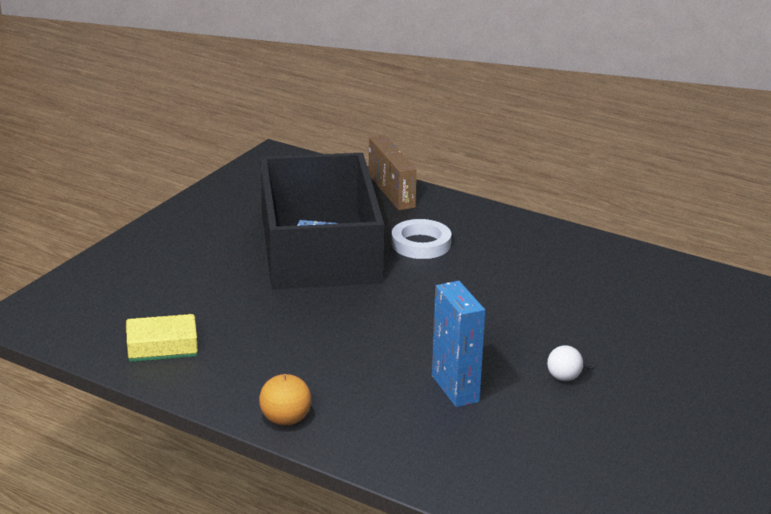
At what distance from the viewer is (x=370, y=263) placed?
2.399m

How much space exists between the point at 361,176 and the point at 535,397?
0.652m

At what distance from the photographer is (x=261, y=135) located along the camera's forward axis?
5.207 m

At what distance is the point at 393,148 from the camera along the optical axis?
2.720 metres

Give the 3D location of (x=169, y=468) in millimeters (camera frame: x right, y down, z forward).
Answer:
(-547, 536, 3419)

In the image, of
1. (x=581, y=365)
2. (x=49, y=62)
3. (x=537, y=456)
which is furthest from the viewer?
(x=49, y=62)

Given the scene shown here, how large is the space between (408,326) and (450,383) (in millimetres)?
221

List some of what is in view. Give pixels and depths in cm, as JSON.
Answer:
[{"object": "box", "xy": [392, 172], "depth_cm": 266.9}]

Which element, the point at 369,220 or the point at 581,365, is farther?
the point at 369,220

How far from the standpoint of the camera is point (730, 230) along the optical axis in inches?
180.85

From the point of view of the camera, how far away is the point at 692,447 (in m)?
2.018

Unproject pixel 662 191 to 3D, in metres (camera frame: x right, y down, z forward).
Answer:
(0.994, -0.235, 4.846)

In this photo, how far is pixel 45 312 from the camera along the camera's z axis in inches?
91.17

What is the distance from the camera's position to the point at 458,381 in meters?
2.073

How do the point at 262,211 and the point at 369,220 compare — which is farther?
the point at 262,211

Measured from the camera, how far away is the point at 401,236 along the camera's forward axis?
8.294ft

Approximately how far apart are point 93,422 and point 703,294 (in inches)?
71.70

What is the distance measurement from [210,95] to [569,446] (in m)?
3.780
